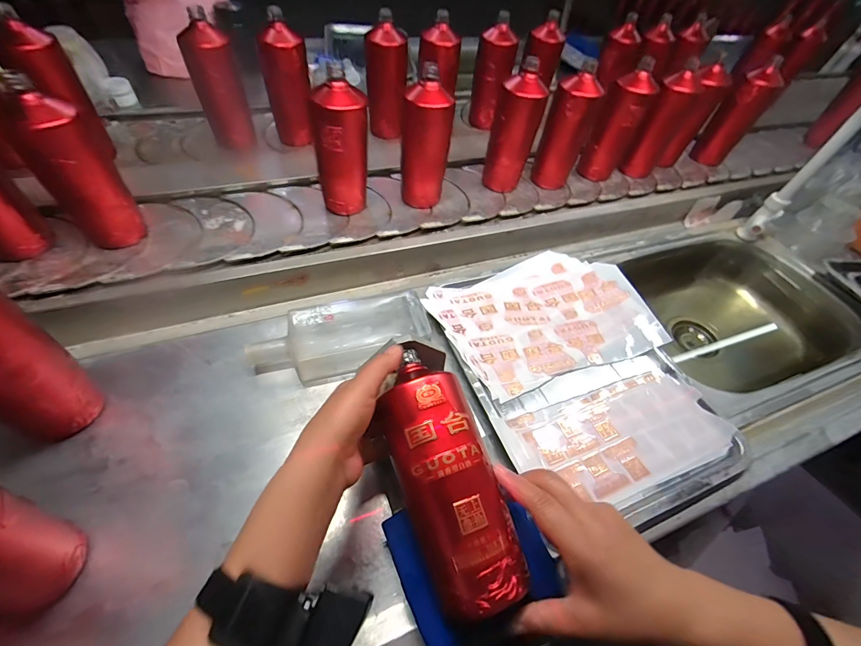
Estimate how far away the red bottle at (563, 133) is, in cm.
70.0
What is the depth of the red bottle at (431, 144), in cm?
63.1
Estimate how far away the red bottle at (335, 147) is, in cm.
58.9
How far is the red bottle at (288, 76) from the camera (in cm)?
71.7
